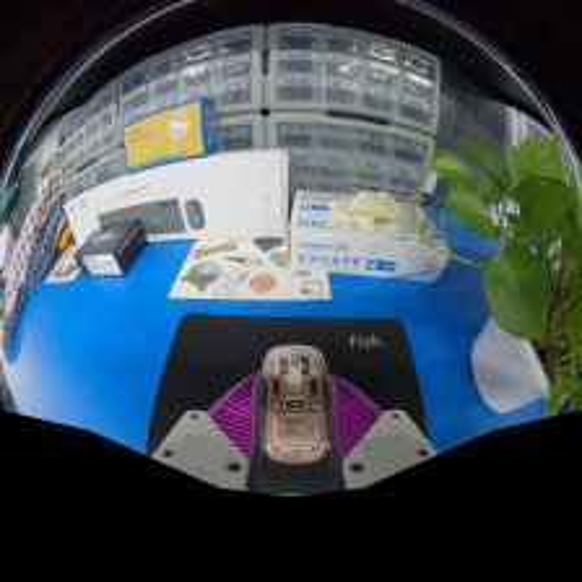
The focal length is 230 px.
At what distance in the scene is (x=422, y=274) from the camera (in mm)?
287

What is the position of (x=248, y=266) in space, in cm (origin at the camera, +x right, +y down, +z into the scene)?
(-6.1, -3.4, 31.4)

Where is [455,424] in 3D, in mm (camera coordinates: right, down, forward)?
(169, 138, 151)

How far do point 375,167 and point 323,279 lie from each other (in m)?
0.219

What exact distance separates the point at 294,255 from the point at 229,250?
0.114m

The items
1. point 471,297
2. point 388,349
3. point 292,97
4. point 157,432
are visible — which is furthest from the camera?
point 471,297

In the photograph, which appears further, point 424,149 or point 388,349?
point 424,149

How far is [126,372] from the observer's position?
19.2cm

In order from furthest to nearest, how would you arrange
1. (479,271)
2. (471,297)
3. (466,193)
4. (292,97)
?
(479,271)
(471,297)
(292,97)
(466,193)

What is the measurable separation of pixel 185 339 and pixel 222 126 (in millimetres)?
316

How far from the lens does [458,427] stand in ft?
0.486

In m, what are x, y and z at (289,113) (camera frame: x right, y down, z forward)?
(-0.003, -0.267, 0.264)

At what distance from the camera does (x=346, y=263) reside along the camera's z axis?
0.945 ft

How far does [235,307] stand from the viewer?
0.263 m

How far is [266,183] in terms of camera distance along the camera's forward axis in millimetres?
291

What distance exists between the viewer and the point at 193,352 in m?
0.217

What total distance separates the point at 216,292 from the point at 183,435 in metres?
0.218

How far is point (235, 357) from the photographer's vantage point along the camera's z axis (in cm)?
21.7

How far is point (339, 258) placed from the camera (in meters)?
0.283

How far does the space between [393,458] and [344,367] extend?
150 mm

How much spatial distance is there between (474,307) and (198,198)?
45.1 centimetres

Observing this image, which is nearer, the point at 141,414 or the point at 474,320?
the point at 141,414

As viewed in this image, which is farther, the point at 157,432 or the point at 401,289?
the point at 401,289
